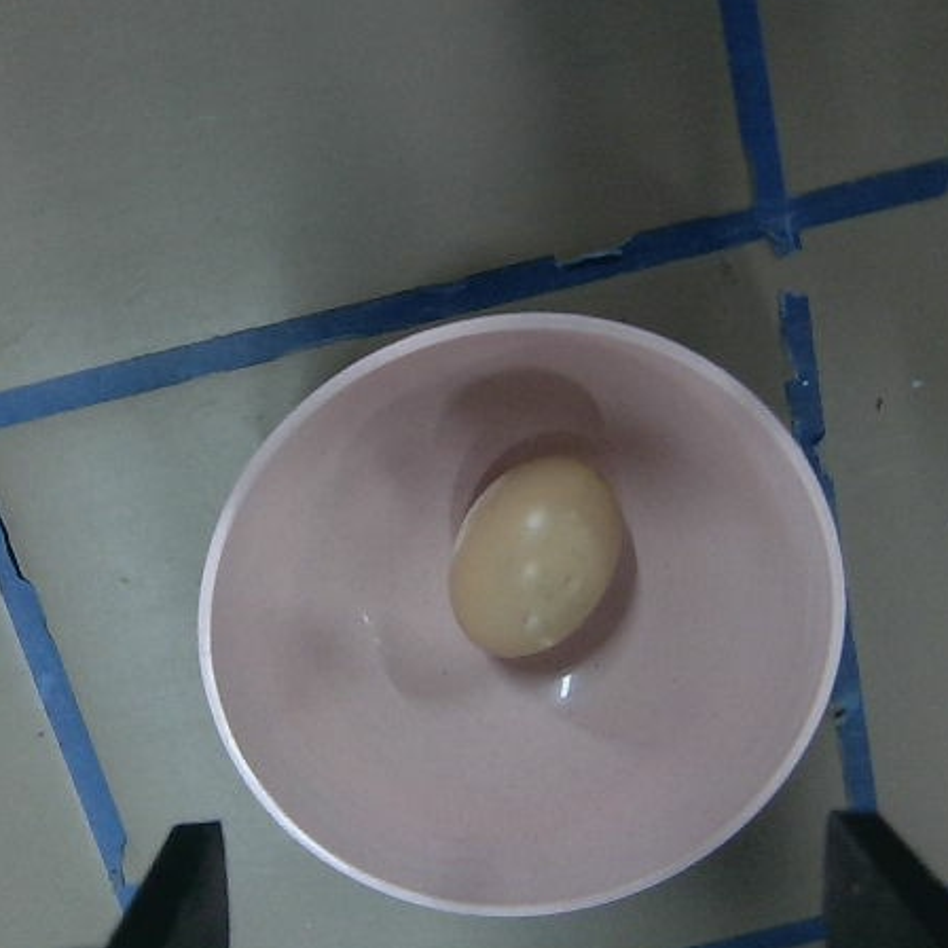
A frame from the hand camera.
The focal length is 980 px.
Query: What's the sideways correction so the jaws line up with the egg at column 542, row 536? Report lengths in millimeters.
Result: Right 12 millimeters.
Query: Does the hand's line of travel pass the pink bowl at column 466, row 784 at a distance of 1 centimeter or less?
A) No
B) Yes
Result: A
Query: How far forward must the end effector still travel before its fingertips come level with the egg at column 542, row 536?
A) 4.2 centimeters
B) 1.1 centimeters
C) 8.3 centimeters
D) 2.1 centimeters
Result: C
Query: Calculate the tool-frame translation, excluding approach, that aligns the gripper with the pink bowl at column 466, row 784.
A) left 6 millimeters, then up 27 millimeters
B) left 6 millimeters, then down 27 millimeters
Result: B
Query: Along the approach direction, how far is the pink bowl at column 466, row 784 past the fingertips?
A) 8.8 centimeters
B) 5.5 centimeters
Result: A
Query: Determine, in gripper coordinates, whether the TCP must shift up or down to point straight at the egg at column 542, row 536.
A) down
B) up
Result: B
